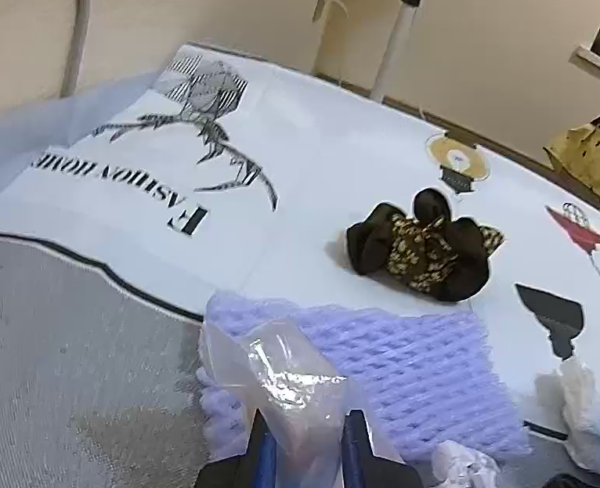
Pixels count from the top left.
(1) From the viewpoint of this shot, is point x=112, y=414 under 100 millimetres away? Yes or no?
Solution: No.
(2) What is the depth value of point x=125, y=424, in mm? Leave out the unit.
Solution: 161
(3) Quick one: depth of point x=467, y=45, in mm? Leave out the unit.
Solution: 1336
